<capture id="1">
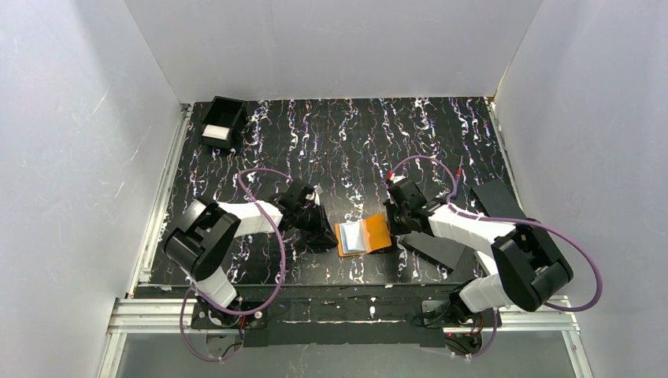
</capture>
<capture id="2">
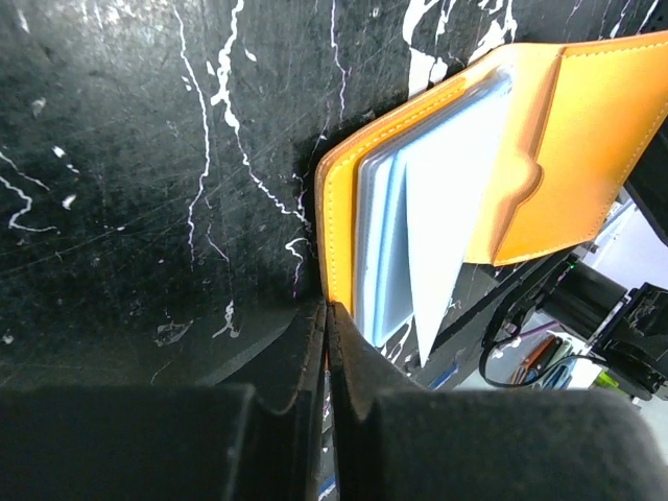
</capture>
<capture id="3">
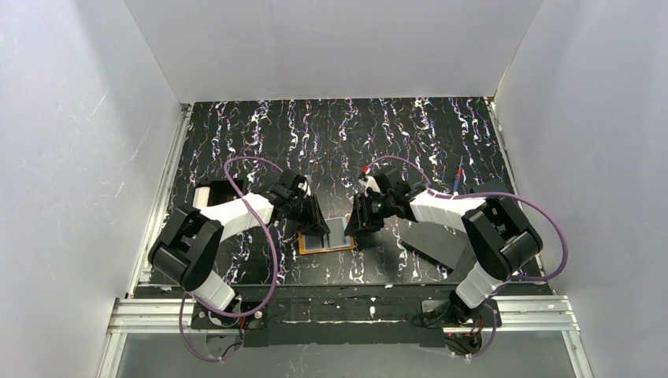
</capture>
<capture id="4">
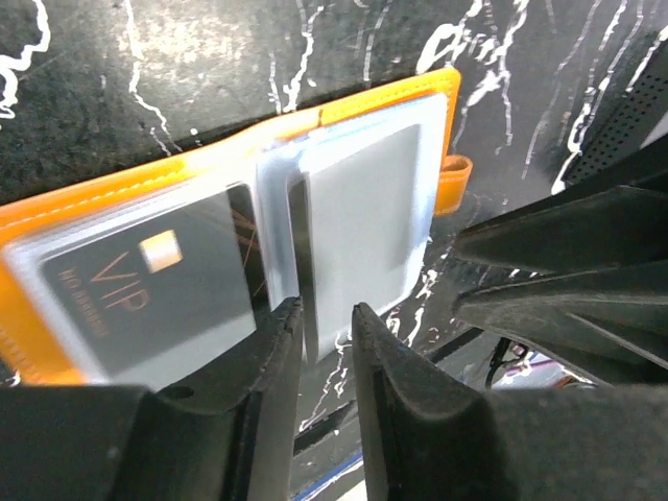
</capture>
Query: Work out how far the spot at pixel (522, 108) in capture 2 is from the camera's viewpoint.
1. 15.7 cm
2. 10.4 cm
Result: 1. 15.7 cm
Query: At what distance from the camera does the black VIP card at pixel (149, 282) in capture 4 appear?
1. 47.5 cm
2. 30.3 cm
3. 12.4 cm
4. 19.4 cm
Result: 3. 12.4 cm
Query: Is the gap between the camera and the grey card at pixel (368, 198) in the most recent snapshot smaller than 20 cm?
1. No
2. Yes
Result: 2. Yes
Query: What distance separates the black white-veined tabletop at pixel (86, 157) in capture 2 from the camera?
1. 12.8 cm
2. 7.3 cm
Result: 2. 7.3 cm
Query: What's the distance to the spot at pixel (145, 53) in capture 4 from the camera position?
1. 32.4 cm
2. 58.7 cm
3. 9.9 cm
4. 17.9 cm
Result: 3. 9.9 cm
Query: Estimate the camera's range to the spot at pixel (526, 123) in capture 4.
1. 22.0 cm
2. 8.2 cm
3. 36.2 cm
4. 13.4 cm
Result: 1. 22.0 cm
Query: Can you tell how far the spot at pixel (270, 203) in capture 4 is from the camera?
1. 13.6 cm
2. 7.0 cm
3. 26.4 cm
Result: 1. 13.6 cm
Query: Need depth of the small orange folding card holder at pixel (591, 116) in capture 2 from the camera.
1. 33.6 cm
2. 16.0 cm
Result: 2. 16.0 cm
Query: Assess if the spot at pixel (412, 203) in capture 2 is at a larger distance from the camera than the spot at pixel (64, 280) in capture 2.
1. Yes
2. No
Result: 1. Yes
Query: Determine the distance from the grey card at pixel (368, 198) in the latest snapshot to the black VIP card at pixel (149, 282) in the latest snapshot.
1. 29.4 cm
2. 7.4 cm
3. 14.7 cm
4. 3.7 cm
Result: 2. 7.4 cm
